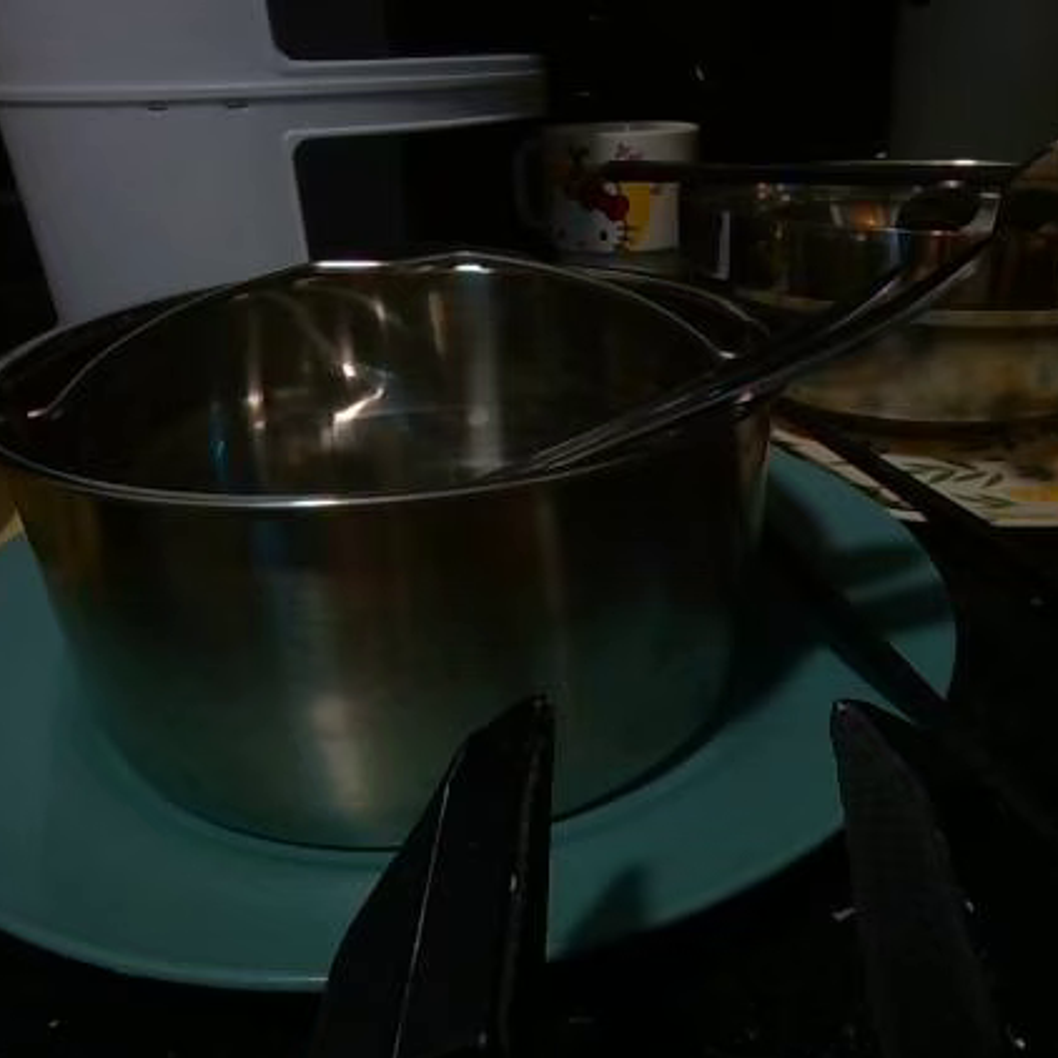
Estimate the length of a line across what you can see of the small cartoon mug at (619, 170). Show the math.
Real size ≈ 6.0 cm
Edge pixels: (619, 124), (619, 251)
Size in pixels = 251 - 124 = 127 px
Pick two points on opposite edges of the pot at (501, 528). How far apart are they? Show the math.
Real size ≈ 11.9 cm
Edge pixels: (55, 608), (764, 481)
Size in pixels = √((764 - 55)² + (608 - 481)²) = 720 px
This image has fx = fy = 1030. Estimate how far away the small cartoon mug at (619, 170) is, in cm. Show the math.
Depth = focal length × real size / size in pixels = 1030 × 6.0 / 127 = 48.7 cm
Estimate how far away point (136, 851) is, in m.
0.158
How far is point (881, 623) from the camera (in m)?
0.206
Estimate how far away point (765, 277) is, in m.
0.325
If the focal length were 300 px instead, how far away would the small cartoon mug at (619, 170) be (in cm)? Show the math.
Depth = focal length × real size / size in pixels = 300 × 6.0 / 127 = 14.2 cm
